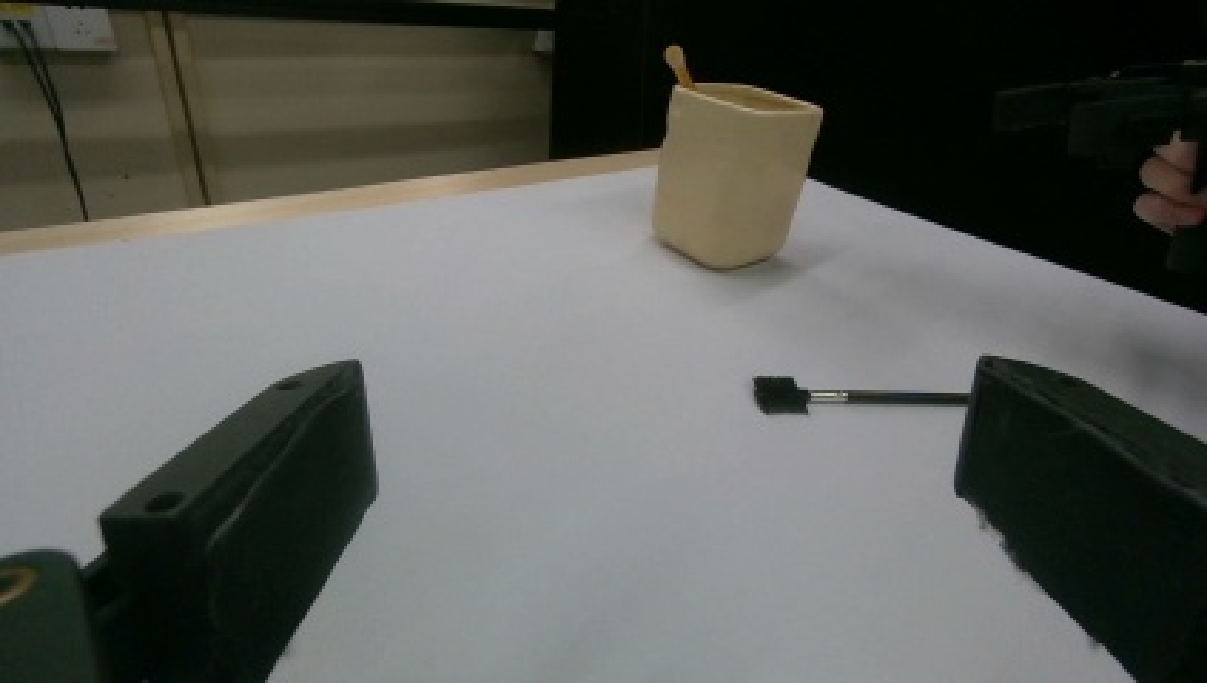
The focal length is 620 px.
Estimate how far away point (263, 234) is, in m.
0.391
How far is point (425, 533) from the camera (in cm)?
21.3
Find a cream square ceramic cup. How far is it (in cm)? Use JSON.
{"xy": [735, 157], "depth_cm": 38.5}
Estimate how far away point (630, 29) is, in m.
1.407
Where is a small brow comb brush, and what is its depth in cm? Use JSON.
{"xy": [781, 396], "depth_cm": 30.6}
